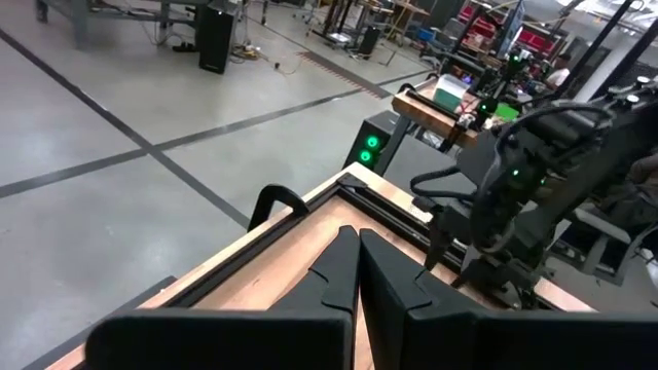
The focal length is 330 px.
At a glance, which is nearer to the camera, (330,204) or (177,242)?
(330,204)

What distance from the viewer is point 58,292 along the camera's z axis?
1221 mm

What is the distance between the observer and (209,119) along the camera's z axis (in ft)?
8.441

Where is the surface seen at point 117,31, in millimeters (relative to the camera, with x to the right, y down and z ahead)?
(-2140, -1569, 3301)

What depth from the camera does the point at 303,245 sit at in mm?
586

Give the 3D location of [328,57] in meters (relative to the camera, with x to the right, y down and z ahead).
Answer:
(-0.039, -1.997, 5.078)

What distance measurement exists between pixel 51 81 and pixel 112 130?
682 millimetres

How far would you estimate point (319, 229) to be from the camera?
63.3cm

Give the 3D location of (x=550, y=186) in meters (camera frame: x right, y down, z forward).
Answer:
(0.386, -0.002, 0.580)

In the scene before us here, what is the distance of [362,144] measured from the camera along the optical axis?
2.308m

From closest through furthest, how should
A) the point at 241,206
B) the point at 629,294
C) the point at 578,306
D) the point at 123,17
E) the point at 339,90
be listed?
the point at 578,306 < the point at 241,206 < the point at 629,294 < the point at 123,17 < the point at 339,90

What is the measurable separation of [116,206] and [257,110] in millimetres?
1596

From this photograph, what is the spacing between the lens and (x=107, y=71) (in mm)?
2624

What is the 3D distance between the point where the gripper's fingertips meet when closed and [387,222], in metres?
0.619

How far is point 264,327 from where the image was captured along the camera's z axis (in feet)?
0.112

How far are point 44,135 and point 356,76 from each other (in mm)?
3810

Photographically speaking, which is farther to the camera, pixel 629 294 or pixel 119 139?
pixel 629 294

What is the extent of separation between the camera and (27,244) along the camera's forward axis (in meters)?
1.328

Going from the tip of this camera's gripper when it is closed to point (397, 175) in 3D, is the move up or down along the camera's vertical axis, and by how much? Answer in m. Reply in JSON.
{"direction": "up", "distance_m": 0.082}

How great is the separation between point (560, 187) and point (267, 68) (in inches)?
148.91

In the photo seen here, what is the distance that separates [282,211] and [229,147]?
1881mm

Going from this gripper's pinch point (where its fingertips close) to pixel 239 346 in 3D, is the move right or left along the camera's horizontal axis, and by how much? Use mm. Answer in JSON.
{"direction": "left", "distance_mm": 20}

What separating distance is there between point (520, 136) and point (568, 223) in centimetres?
151.3

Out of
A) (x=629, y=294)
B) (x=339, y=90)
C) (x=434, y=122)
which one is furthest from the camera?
(x=339, y=90)

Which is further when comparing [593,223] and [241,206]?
[241,206]

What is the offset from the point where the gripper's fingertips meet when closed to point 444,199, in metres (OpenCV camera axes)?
(0.144, -0.002, 0.342)

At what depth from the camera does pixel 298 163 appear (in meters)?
2.486
